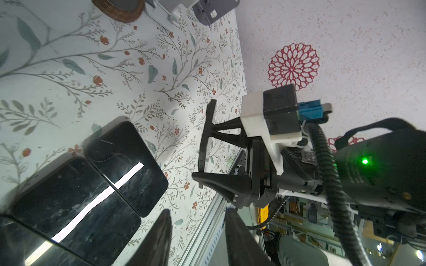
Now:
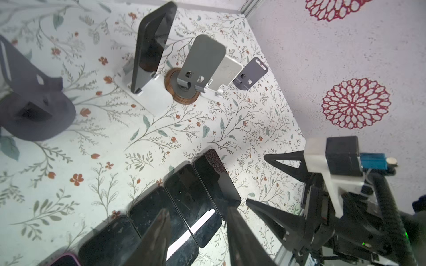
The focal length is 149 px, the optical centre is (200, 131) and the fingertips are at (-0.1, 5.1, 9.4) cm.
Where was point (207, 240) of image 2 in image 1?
[151, 208]
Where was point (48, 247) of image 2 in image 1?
out of view
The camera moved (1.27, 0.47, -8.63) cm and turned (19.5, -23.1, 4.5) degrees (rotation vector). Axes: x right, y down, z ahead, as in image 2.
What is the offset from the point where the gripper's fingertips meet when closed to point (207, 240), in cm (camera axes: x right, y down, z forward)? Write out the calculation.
Match in image 1: (151, 208)
Lens distortion: small
With the camera's turn undone = (151, 208) rotated by (-19.5, 23.1, -4.5) degrees = (218, 286)
Parallax in y = 286 - 240 = 46 px
Pixels from centre = 286 - 131 = 155 px
Depth = (focal length * move down - pixels from centre * move ahead) / parallax = (149 * 0.47 - 155 * (-8.63)) / 46 = (70.03 - (-1337.65)) / 46 = 1407.68 / 46 = 30.6 cm
Right of the camera: about 1.5 cm
Down from the camera: about 21.0 cm
From the fingertips = (right, down, depth) - fingertips = (1.5, 21.0, 30.6) - (-0.1, 5.1, 9.4) = (1.6, 15.9, 21.2) cm
Between the fingers? no
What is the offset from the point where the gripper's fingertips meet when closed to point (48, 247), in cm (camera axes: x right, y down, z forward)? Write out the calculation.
Match in image 1: out of view, so can't triangulate
Depth: about 20.0 cm
Right of the camera: about -20.4 cm
Down from the camera: about 14.7 cm
From the fingertips = (right, down, depth) - fingertips = (-20.4, 14.7, 20.0) - (-0.1, 5.1, 9.4) = (-20.3, 9.6, 10.6) cm
Between the fingers? no
